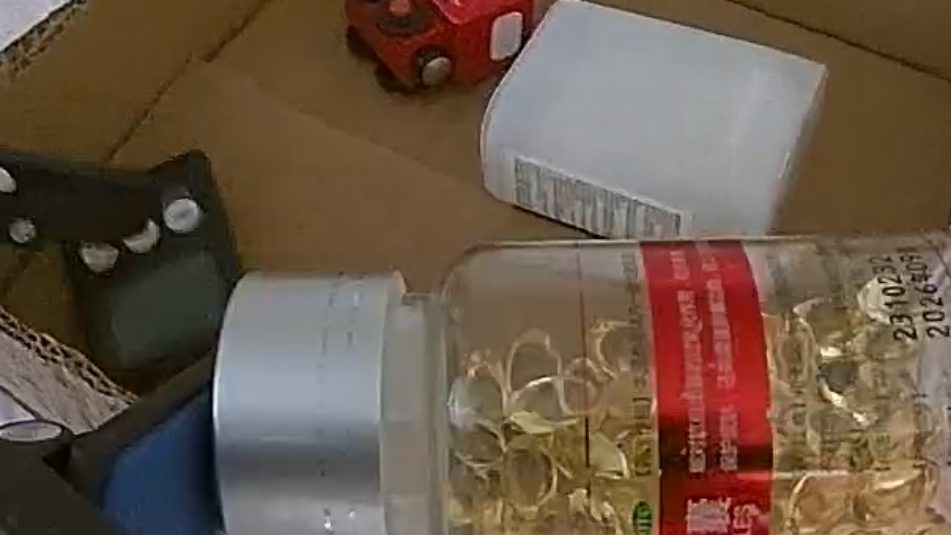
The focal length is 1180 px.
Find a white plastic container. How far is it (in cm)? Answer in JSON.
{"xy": [625, 123], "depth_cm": 31.6}
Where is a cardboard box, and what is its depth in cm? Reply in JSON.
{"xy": [213, 46], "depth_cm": 38.1}
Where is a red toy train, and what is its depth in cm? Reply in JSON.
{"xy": [441, 10], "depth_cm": 35.6}
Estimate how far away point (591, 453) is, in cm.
11.1
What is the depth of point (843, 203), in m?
0.353
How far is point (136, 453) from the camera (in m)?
0.101
